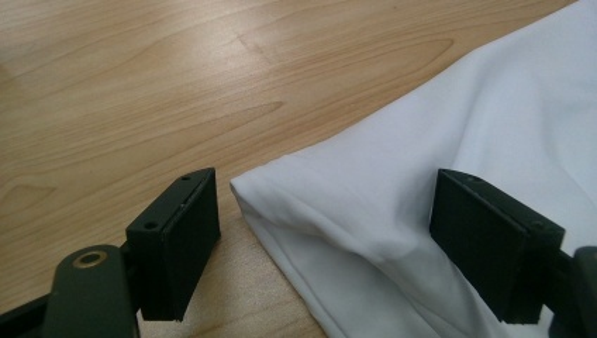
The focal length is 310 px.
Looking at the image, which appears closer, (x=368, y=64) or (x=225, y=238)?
(x=225, y=238)

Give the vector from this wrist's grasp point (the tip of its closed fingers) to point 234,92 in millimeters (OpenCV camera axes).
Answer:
(-38, -41, 22)

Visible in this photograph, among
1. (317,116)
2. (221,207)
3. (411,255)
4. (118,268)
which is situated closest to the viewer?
(118,268)

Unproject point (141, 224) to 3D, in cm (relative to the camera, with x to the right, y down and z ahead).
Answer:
(-3.2, 1.1, 6.3)

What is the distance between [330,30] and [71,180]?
135 mm

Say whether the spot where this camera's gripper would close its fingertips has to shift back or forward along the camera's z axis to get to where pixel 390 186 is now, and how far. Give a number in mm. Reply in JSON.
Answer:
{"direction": "back", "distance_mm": 23}

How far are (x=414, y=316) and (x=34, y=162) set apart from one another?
14.1cm

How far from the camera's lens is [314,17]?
0.164 m

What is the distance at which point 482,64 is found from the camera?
0.127 metres

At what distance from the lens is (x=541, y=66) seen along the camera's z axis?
136mm

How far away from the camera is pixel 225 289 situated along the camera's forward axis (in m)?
0.094

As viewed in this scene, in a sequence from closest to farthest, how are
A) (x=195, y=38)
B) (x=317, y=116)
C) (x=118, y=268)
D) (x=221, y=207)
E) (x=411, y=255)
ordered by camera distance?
(x=118, y=268) → (x=411, y=255) → (x=221, y=207) → (x=317, y=116) → (x=195, y=38)

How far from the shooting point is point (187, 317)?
90mm

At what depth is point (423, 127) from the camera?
10.5cm

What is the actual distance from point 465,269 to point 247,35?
0.139 meters

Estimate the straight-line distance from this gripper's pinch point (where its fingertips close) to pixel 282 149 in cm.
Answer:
2.3

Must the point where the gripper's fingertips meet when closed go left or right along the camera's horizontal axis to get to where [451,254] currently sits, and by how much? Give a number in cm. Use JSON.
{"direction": "right", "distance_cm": 3.2}

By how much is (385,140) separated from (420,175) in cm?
1.7

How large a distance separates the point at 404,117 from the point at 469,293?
59 millimetres

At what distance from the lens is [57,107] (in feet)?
0.421

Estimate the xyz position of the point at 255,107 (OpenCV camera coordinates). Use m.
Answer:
(-0.018, -0.026, 0.131)

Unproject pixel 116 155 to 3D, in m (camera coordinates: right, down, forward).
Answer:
(-0.070, -0.005, 0.117)

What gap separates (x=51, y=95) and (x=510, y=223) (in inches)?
6.76

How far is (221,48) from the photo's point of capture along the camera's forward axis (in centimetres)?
15.0

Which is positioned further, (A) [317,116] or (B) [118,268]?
(A) [317,116]

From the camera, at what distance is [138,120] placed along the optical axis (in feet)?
0.413

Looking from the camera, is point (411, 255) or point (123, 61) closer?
point (411, 255)
